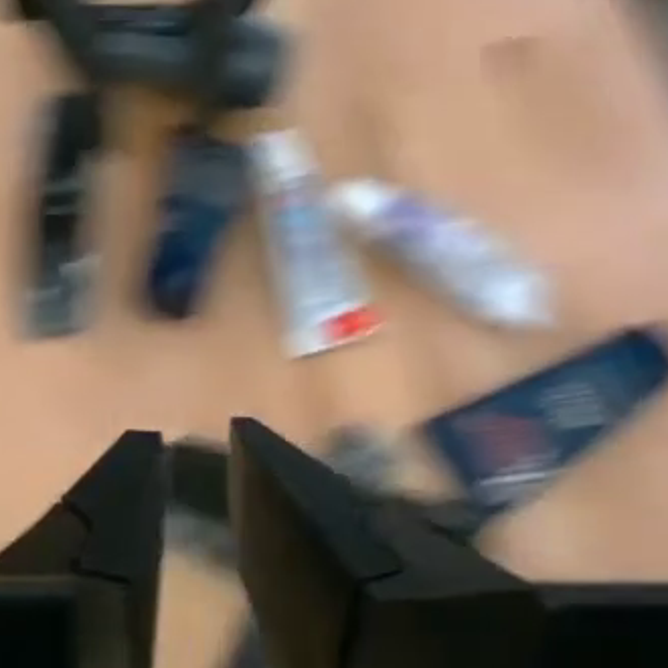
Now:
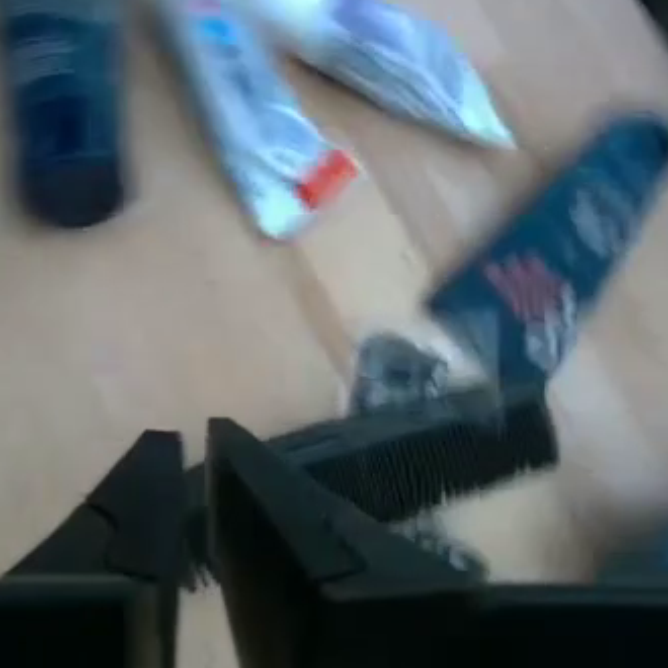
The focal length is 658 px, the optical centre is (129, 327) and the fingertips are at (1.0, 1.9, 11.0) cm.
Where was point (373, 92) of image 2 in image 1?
[407, 273]
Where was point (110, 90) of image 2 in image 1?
[205, 245]
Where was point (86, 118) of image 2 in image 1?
[186, 259]
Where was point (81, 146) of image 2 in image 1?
[176, 275]
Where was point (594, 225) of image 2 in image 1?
[581, 407]
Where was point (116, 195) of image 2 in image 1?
[184, 310]
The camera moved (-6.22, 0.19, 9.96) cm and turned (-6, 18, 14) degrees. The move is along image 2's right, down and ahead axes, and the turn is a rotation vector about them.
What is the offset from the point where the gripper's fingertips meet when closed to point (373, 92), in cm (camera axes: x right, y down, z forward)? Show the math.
Same point in image 1: (407, 273)
Lens distortion: small
With the camera's turn undone = (407, 273) rotated by (6, -18, -14) degrees = (162, 171)
Shift in x = 162 - 373 = -211 px
Pixels from centre = 162 - 129 = 33 px
Depth = (focal length * move right - pixels from centre * move ahead) / shift = (658 * (-6.22) - 33 * 9.96) / (-211) = (-4092.76 - 328.68) / (-211) = -4421.44 / (-211) = 21.0 cm
Right of the camera = (x - centre x) * depth / focal length = (373 - 129) * 21.0 / 658 = 7.8 cm
Down from the camera = (y - centre y) * depth / focal length = (92 - 327) * 21.0 / 658 = -7.5 cm
Offset = (right, down, depth) - fingertips = (7.8, -7.5, 21.0) - (1.0, 1.9, 11.0) = (6.8, -9.4, 10.0) cm
Between the fingers? no
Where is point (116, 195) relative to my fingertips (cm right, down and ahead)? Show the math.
Same point in image 1: (184, 310)
Lens distortion: small
With the camera's turn undone = (184, 310) rotated by (6, -18, -14) degrees = (-39, 252)
Shift in x = -39 - 116 = -155 px
Pixels from centre = -39 - 129 = -168 px
Depth = (focal length * move right - pixels from centre * move ahead) / shift = (658 * (-6.22) - (-168) * 9.96) / (-155) = (-4092.76 - (-1673.28)) / (-155) = -2419.48 / (-155) = 15.6 cm
Right of the camera = (x - centre x) * depth / focal length = (116 - 129) * 15.6 / 658 = -0.3 cm
Down from the camera = (y - centre y) * depth / focal length = (195 - 327) * 15.6 / 658 = -3.1 cm
Offset = (right, down, depth) - fingertips = (-0.3, -3.1, 15.6) - (1.0, 1.9, 11.0) = (-1.3, -5.0, 4.6) cm
Between the fingers? no
